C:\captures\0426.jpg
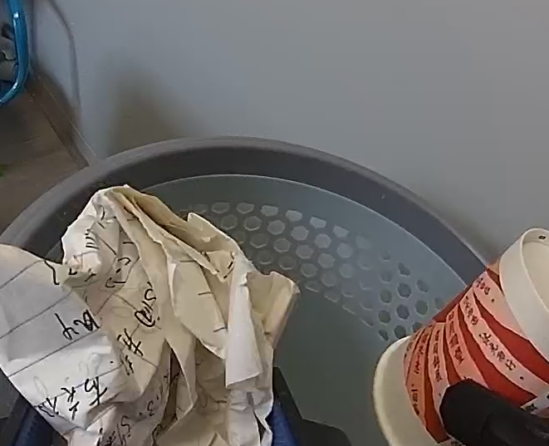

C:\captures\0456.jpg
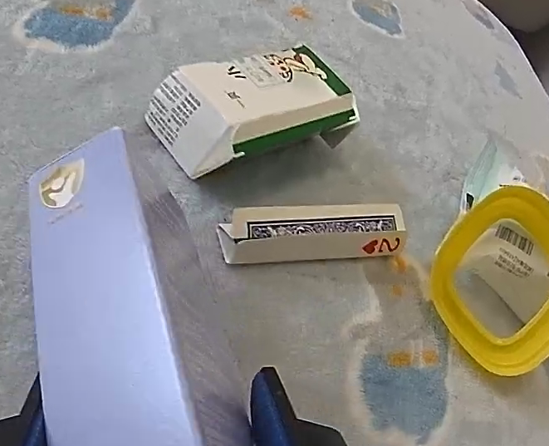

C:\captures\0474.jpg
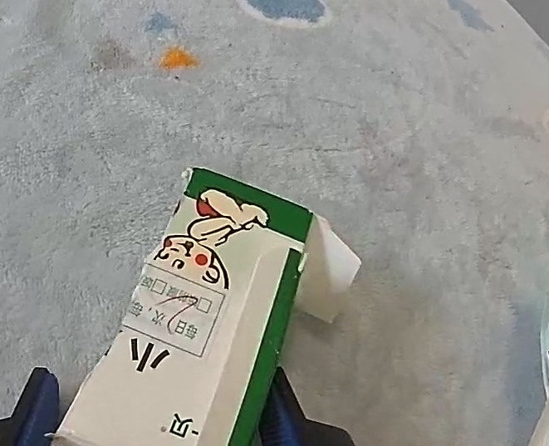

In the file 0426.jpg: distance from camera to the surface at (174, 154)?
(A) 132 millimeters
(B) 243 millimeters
B

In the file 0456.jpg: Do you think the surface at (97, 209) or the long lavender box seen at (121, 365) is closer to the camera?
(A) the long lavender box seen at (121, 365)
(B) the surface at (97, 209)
A

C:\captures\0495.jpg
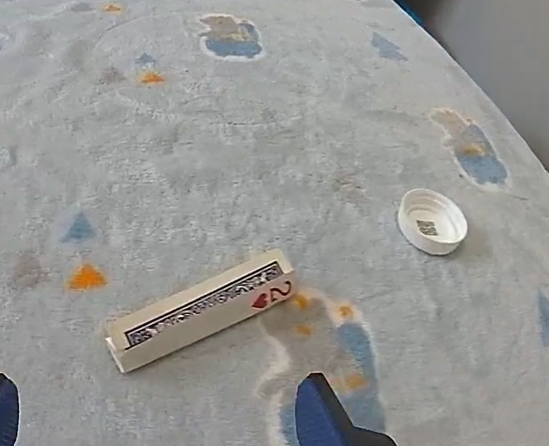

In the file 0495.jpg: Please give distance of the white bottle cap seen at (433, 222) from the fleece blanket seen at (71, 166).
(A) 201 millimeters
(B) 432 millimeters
A

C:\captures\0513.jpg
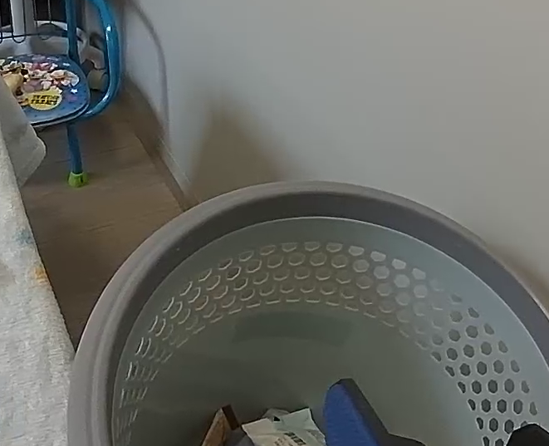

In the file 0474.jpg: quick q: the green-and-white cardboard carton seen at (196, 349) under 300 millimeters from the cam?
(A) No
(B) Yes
B

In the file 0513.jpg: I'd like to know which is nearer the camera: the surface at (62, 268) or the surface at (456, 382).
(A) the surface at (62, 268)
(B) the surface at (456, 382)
B

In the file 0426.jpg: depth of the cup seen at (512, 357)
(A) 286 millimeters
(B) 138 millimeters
B

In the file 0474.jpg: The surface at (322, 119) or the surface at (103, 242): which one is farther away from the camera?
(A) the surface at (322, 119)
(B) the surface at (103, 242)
A

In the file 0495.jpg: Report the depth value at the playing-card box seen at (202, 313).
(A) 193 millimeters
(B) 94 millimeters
A

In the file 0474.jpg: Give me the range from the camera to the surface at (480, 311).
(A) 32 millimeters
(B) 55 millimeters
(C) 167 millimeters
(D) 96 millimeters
C

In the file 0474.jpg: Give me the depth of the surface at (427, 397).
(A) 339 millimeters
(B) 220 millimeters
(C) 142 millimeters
C

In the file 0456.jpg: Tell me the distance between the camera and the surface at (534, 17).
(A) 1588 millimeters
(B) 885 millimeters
B

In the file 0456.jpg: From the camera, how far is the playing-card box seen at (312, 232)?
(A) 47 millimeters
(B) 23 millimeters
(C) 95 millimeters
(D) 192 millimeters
D

